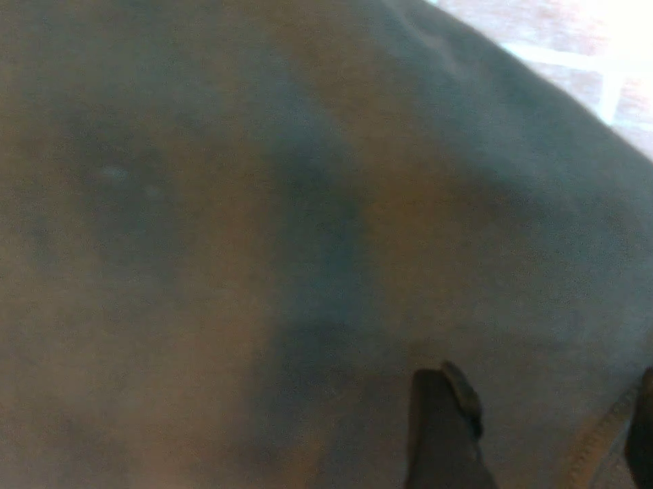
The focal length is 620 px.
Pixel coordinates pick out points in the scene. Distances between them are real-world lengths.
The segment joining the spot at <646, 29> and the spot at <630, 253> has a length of 0.06 metres.
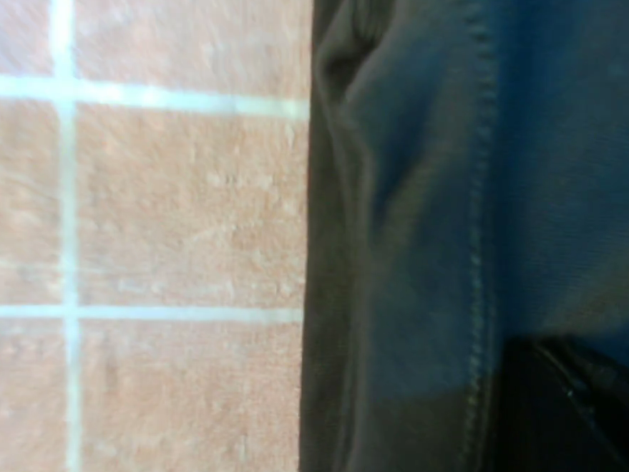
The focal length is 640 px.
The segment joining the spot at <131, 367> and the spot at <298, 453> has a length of 0.04 metres.
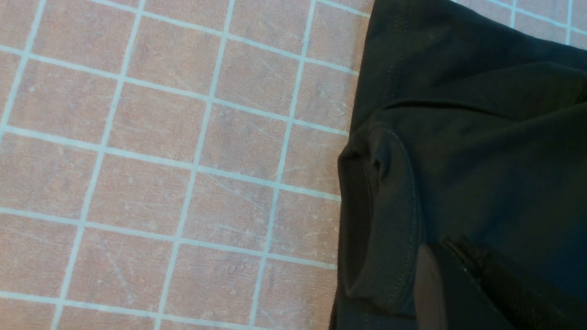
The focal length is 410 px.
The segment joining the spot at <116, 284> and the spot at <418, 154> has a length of 0.18 metres.
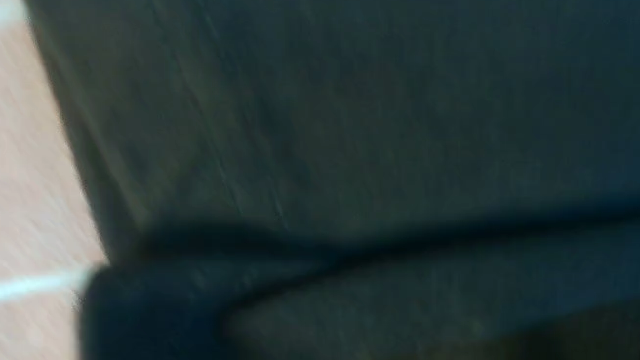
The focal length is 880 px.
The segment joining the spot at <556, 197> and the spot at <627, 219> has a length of 0.01 metres.
